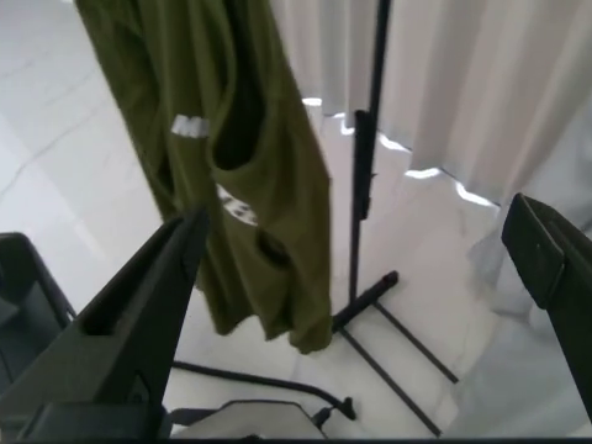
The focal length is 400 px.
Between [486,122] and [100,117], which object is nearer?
[486,122]

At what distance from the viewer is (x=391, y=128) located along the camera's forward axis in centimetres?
169.1

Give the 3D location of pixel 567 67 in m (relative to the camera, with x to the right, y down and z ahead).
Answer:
(0.689, -0.393, 0.950)

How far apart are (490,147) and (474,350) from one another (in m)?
0.67

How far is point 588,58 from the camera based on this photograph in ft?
2.94

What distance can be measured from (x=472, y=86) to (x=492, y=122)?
0.15m

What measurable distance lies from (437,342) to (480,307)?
190mm

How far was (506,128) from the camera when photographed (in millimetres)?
1230

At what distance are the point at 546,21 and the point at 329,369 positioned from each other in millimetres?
1106

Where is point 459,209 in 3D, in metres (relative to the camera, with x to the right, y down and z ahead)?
(0.625, -0.050, 1.479)

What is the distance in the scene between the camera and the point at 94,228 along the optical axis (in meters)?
1.55

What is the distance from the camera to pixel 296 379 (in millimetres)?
1155

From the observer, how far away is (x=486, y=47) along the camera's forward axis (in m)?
1.18

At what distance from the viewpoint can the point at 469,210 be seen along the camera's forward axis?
146.7 centimetres

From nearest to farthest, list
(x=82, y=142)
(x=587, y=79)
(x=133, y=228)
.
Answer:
(x=587, y=79) → (x=133, y=228) → (x=82, y=142)

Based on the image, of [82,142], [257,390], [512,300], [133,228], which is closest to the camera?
[512,300]

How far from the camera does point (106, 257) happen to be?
1463 millimetres

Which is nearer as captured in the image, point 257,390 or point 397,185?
point 257,390

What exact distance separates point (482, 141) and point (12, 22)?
115.95 inches

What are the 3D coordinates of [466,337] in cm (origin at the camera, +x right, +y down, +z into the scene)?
(52.7, 35.5, 118.8)

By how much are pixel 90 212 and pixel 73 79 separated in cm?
100.8

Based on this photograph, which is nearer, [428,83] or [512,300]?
[512,300]

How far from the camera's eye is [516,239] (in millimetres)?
153
